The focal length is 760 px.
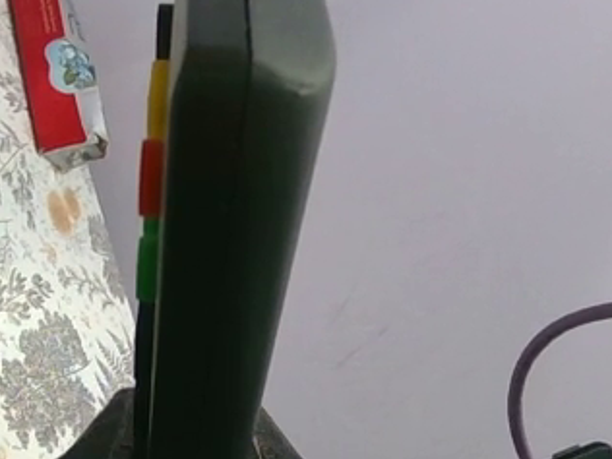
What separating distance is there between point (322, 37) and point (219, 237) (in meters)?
0.018

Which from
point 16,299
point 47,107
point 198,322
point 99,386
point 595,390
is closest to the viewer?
point 198,322

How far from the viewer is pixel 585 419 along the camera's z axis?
74.1 cm

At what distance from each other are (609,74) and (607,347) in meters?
0.250

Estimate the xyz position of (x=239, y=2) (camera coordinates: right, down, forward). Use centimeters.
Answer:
(-0.6, -1.8, 6.4)

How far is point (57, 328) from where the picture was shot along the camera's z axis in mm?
548

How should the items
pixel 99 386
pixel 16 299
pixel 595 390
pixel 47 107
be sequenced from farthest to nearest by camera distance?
pixel 595 390 → pixel 47 107 → pixel 99 386 → pixel 16 299

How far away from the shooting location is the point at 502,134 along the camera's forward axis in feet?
2.493

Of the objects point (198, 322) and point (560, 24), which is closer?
point (198, 322)

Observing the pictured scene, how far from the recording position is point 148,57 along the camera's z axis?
2.602 feet

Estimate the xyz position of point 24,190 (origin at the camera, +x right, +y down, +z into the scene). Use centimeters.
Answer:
(-21.8, -3.1, 57.2)

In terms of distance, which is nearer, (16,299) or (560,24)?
(16,299)

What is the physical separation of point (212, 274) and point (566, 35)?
756 mm

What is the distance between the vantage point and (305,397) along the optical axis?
2.502 ft

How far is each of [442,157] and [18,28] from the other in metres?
0.408

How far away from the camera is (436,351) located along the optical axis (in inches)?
29.71

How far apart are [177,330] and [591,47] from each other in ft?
2.486

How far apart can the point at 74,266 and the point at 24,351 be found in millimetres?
147

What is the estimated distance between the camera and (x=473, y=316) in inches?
29.66

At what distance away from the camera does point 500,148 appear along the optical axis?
76.0 centimetres

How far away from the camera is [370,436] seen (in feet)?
2.479

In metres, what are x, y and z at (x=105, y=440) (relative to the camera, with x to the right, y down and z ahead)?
(-0.030, 0.031, 0.108)

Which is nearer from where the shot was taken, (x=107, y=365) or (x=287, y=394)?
(x=107, y=365)
